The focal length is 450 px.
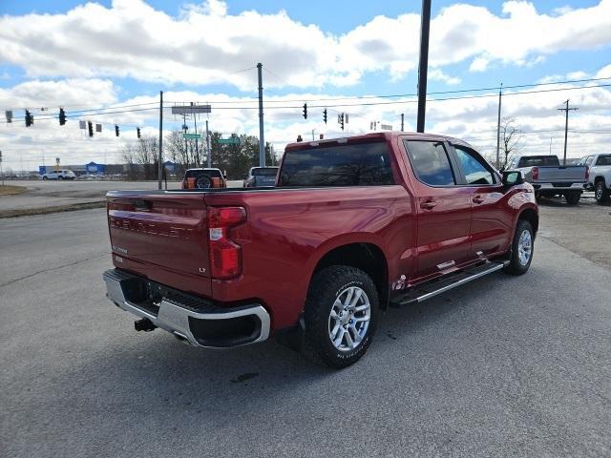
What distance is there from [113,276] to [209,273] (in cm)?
144

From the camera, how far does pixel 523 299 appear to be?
17.4ft

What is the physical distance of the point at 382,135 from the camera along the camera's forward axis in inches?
166

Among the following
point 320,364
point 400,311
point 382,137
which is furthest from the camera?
point 400,311

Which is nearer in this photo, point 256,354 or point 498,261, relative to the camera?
point 256,354

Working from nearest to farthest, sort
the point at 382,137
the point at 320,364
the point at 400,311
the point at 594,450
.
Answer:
the point at 594,450 → the point at 320,364 → the point at 382,137 → the point at 400,311

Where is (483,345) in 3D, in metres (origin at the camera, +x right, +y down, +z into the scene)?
(1.57, 1.03, 3.95)

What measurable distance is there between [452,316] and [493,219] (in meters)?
1.40

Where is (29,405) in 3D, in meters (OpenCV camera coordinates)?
(-1.93, 1.23, 3.12)

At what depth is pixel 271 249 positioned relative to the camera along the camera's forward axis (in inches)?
116

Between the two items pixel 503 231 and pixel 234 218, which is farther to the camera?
pixel 503 231

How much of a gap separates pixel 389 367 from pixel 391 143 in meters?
2.01

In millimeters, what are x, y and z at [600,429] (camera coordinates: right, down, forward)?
(1763, 1199, 2670)

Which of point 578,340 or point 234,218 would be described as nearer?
point 234,218

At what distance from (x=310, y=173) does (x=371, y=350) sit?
1912 millimetres

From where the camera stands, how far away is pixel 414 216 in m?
4.10

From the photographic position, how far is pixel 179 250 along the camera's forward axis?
306 cm

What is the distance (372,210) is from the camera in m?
3.69

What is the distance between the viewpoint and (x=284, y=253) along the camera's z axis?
9.94 feet

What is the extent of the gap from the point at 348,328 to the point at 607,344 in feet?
7.60

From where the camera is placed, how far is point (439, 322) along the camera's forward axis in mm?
4559

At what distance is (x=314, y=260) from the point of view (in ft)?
10.6

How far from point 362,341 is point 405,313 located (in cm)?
141
